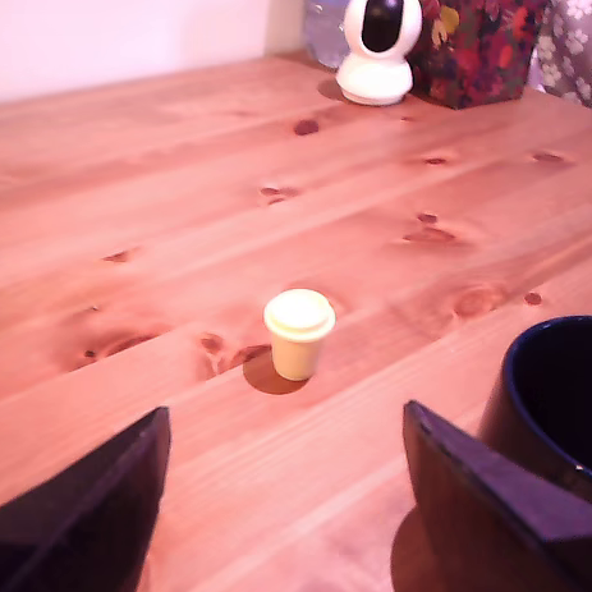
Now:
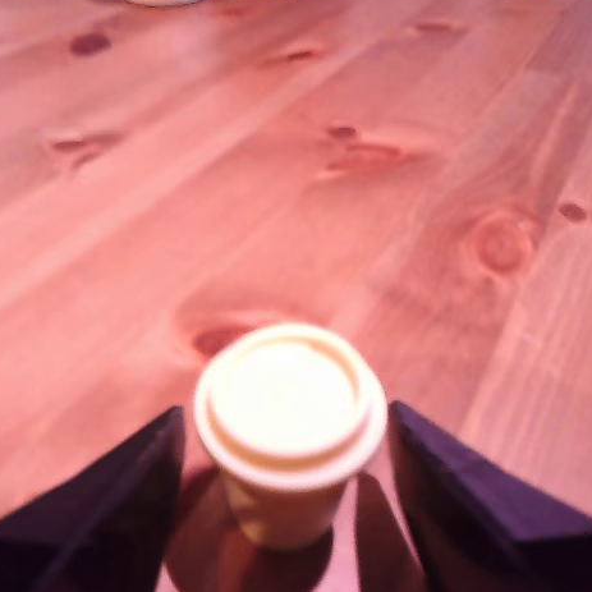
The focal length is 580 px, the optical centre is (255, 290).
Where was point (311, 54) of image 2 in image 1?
[444, 161]
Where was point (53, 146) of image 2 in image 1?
[261, 190]
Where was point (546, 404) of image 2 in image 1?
[433, 371]
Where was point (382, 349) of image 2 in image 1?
[372, 328]
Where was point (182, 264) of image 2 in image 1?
[299, 265]
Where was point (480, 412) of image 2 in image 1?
[399, 364]
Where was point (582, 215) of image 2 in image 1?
[537, 302]
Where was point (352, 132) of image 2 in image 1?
[433, 219]
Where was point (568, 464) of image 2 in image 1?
[423, 393]
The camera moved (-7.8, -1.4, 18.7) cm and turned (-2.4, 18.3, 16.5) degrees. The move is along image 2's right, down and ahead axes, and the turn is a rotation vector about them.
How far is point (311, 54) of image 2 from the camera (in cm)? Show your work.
In image 1: (444, 161)
Lens distortion: small
Without the rotation = (444, 161) rotated by (2.4, -18.3, -16.5) degrees = (210, 120)
Disparity in x = 210 - 311 = -101 px
Pixels from centre = 210 - 255 = -45 px
Depth = (focal length × move right - pixels from centre × move ahead) / disparity = (580 × (-7.8) - (-45) × 18.7) / (-101) = (-4524 - (-841.5)) / (-101) = -3682.5 / (-101) = 36.5 cm
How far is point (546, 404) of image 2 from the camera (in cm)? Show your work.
In image 1: (433, 371)
Lens distortion: small
Without the rotation = (433, 371) rotated by (2.4, -18.3, -16.5) degrees = (256, 318)
Disparity in x = 256 - 546 = -290 px
Pixels from centre = 256 - 255 = 1 px
Depth = (focal length × move right - pixels from centre × move ahead) / disparity = (580 × (-7.8) - 1 × 18.7) / (-290) = (-4524 - 18.7) / (-290) = -4542.7 / (-290) = 15.7 cm
